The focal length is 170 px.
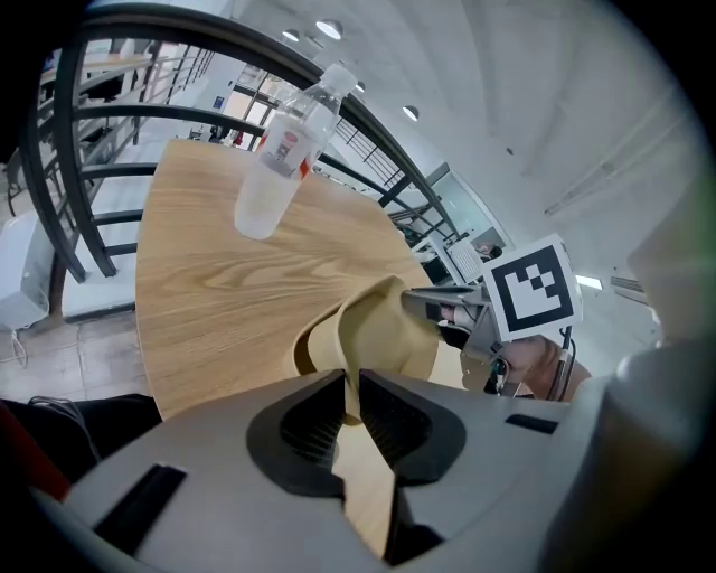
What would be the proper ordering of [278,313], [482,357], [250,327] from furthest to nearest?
1. [278,313]
2. [250,327]
3. [482,357]

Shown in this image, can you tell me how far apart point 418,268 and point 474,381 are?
0.556 m

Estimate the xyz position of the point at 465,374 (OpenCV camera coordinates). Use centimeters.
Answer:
(12.8, 10.0, 16.0)

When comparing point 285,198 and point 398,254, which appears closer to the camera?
point 285,198

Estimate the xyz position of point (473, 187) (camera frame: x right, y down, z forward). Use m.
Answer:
(3.298, -2.761, 3.654)

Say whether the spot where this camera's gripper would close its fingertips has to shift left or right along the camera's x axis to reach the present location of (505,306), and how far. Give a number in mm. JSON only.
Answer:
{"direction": "right", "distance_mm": 107}

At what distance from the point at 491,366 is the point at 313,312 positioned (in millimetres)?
224

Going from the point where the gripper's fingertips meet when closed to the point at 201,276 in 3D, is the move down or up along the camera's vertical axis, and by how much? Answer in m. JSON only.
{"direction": "up", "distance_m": 0.065}

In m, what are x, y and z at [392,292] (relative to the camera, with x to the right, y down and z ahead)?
(0.052, 0.007, 0.227)

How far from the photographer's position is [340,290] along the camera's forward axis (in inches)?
11.39

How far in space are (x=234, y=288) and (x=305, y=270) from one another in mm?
111

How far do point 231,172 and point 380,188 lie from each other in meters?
0.838

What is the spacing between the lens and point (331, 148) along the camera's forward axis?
208.53 inches

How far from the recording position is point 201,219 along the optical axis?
172 mm

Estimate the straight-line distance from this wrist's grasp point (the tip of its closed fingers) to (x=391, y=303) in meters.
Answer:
0.127

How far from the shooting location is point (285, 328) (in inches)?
7.56

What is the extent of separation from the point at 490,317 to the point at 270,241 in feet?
0.942

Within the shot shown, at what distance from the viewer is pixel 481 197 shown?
360.0 cm

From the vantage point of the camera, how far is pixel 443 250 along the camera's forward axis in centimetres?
173.5

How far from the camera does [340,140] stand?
5219mm

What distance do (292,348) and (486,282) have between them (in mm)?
204

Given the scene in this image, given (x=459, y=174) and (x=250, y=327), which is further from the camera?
(x=459, y=174)

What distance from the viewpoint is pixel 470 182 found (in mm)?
3678

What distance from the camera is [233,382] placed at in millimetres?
127

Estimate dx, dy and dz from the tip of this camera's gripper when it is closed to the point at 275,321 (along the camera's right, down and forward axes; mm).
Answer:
(-101, -13, 78)

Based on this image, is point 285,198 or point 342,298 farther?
point 342,298

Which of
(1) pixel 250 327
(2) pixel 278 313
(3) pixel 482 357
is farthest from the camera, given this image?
(2) pixel 278 313
